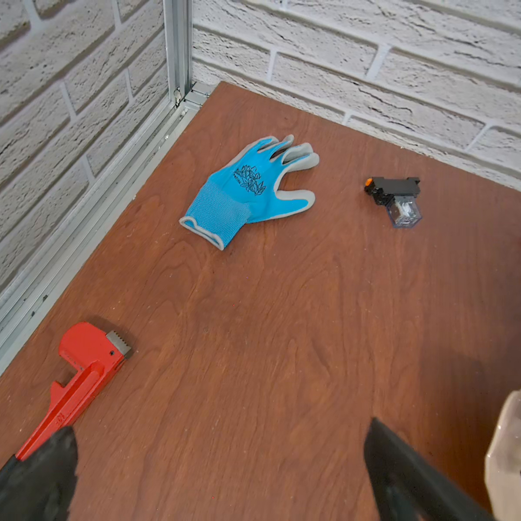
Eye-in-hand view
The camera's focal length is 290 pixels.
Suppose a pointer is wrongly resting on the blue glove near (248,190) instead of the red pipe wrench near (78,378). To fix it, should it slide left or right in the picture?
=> Left.
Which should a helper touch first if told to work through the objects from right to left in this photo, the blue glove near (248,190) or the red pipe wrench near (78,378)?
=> The blue glove.
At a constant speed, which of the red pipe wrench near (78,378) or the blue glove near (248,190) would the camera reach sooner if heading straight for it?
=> The red pipe wrench.
